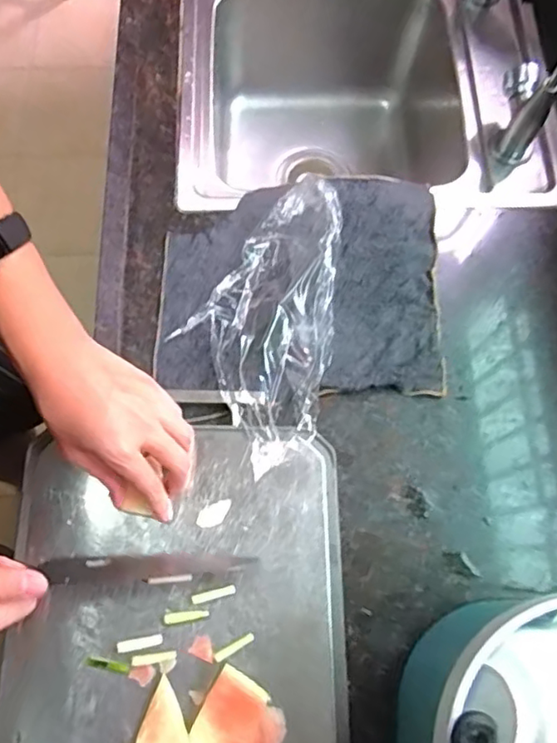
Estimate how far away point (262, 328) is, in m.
0.517
